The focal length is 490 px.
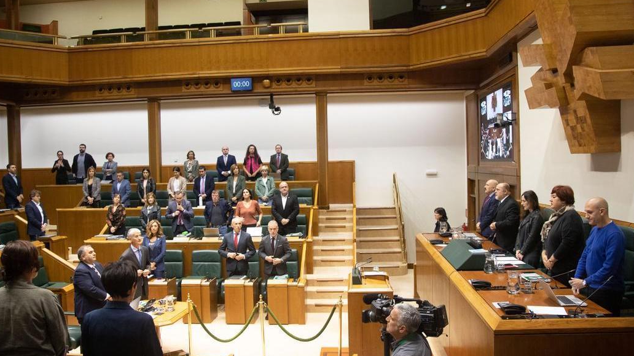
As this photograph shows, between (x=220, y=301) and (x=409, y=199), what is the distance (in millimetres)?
5152

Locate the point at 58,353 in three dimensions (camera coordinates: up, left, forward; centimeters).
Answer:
(-85, 125, 235)

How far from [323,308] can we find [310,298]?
30 centimetres

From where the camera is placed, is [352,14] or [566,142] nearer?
[566,142]

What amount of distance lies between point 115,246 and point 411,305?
19.6 feet

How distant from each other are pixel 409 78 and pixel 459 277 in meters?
6.31

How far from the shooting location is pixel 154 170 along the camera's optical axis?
1049 cm

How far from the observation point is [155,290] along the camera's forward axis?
6396 millimetres

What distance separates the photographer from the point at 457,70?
932 centimetres

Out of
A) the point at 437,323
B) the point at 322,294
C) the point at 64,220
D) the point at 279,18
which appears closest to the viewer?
the point at 437,323

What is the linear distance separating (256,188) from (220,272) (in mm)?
2208

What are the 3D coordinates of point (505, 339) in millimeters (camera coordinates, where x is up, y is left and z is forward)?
(-886, -1038, 2703)

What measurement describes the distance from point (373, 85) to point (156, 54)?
4400 millimetres

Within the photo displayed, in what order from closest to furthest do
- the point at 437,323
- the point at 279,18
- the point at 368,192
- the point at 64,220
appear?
the point at 437,323 → the point at 64,220 → the point at 368,192 → the point at 279,18

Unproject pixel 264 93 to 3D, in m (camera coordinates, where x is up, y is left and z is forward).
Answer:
(1.73, 1.08, 10.07)

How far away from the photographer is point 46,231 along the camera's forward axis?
9560mm

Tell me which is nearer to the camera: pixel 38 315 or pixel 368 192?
pixel 38 315

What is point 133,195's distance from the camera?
9.84 meters

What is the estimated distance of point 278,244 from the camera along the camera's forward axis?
6590 millimetres

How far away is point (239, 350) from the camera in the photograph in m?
5.46

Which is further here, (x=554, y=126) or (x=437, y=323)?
(x=554, y=126)

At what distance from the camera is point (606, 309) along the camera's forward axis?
3210mm

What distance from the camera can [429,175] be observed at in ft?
34.8
